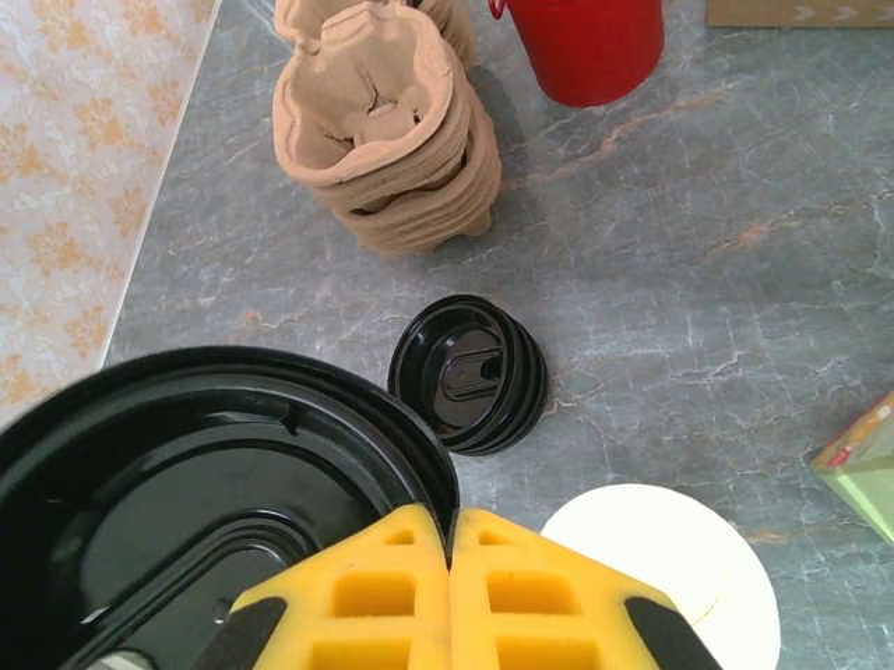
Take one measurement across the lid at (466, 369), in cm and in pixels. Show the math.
Actual size ≈ 9.6 cm
Opposite edges: (415, 318), (529, 432)
Size in the image = sqrt((529 - 415)^2 + (432 - 318)^2) = 161 px
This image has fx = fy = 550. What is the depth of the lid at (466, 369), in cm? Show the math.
Distance = focal length * actual size / size in the image = 550 * 9.6 / 161 = 32.8 cm
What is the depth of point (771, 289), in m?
0.308
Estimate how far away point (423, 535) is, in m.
0.081
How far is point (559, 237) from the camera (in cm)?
36.8
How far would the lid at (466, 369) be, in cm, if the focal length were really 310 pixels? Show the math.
Distance = focal length * actual size / size in the image = 310 * 9.6 / 161 = 18.5 cm
